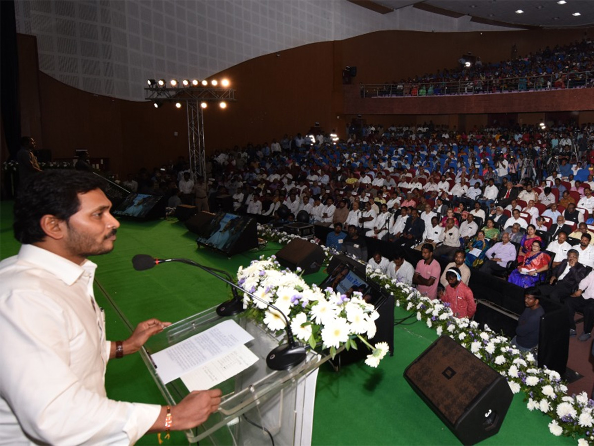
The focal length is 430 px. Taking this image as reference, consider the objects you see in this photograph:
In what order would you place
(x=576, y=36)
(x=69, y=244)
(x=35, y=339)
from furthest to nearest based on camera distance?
1. (x=576, y=36)
2. (x=69, y=244)
3. (x=35, y=339)

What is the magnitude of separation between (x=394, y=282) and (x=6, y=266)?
152 inches

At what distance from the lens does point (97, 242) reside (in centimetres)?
128

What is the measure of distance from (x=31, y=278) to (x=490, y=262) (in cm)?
691

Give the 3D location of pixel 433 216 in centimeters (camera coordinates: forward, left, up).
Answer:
(835, -268, 12)

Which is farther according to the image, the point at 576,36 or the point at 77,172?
the point at 576,36

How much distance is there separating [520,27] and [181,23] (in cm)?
2113

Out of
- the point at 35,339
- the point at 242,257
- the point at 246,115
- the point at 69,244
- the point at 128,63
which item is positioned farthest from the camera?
the point at 246,115

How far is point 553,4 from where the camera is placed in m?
19.7

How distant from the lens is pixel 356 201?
9.57m

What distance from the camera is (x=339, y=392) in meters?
2.73

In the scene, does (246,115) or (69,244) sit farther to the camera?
(246,115)

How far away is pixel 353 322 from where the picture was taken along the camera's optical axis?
6.01ft

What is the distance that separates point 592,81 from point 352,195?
34.9 feet

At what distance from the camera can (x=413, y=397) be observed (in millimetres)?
2719

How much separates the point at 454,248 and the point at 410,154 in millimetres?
7599

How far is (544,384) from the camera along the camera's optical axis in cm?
275

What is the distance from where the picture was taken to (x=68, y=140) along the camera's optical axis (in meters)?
12.6

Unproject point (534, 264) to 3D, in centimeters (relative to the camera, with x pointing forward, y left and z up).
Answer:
(638, -356, -62)

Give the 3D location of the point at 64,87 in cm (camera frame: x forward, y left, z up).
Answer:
(1240, 675, 393)

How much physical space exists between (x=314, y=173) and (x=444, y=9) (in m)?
15.4

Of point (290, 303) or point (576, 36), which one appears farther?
point (576, 36)

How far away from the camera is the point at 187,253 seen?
5.82 m
